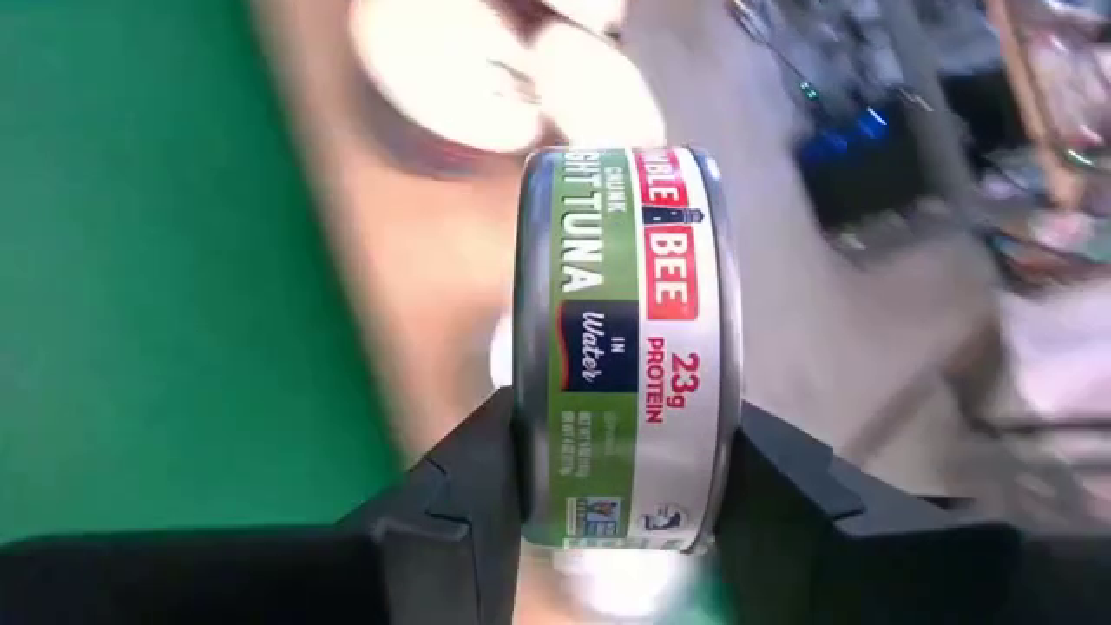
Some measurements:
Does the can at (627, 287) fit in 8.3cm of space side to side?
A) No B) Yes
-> B)
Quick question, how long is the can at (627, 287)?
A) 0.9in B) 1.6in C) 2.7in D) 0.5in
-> C)
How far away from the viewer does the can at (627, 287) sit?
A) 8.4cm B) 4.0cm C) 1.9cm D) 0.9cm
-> A)
